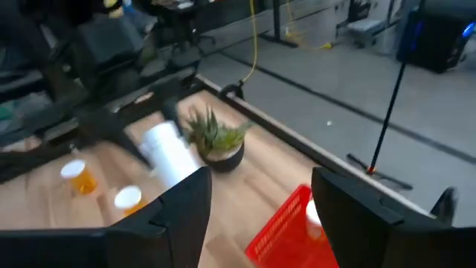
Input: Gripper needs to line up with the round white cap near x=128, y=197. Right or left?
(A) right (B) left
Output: B
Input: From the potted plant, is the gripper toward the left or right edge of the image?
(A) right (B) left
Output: A
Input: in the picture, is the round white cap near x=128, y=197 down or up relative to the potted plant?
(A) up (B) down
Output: B
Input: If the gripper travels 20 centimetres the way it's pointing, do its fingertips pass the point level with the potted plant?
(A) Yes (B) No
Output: B
